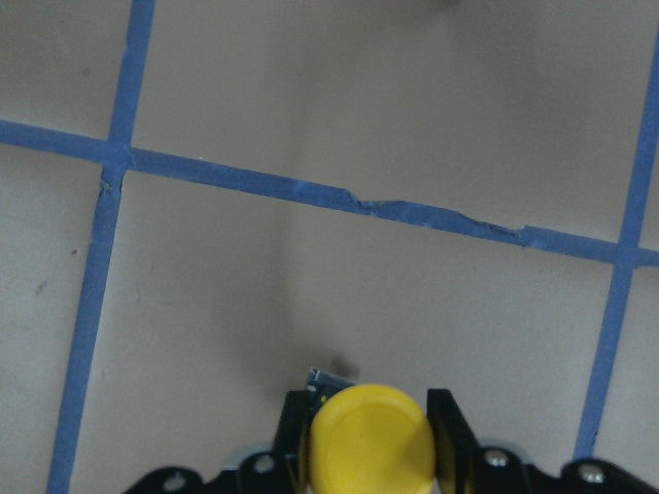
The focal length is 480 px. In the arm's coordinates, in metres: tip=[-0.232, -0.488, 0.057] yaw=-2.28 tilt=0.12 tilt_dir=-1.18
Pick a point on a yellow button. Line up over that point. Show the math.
Yellow button: at (372, 447)
Where the gripper would land: (367, 422)
Error right in the image ≈ -0.001 m
Error up in the image ≈ -0.002 m
Image right, in the arm's axes = (cos(yaw), sin(yaw)) = (cos(-2.28), sin(-2.28)) = (-0.651, -0.759)
Image up, in the arm's axes = (-sin(yaw), cos(yaw)) = (0.759, -0.651)
Move = error right × image right + error up × image up = -0.001 × (-0.651, -0.759) + (-0.002) × (0.759, -0.651) = (-0.001, 0.002) m
Target = tip + move = (-0.232, -0.488) + (-0.001, 0.002) = (-0.233, -0.486) m
Distance to move = √((-0.001)² + 0.002²) = 0.002 m
Lined up before the move (within 0.02 m)? 0.002 < 0.02, so yes
